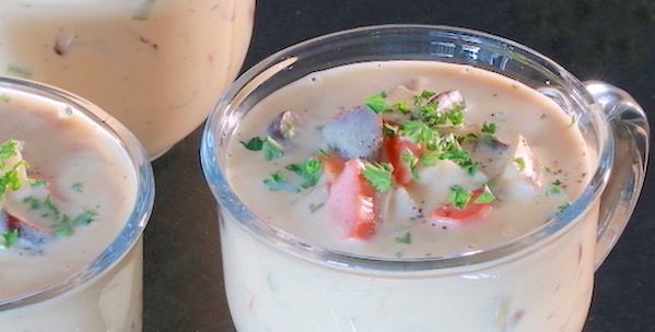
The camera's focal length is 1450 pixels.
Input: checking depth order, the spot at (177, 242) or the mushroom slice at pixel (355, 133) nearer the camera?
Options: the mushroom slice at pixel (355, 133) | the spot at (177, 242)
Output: the mushroom slice at pixel (355, 133)
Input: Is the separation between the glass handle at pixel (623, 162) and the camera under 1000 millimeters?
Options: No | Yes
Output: Yes
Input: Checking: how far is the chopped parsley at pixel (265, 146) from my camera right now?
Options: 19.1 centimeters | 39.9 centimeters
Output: 39.9 centimeters
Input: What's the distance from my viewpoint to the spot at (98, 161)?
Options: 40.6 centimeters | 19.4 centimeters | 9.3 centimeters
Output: 40.6 centimeters
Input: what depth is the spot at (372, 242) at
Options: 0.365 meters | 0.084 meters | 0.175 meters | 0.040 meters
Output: 0.365 meters
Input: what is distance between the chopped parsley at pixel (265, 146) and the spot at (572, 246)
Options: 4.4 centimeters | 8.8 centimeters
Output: 8.8 centimeters
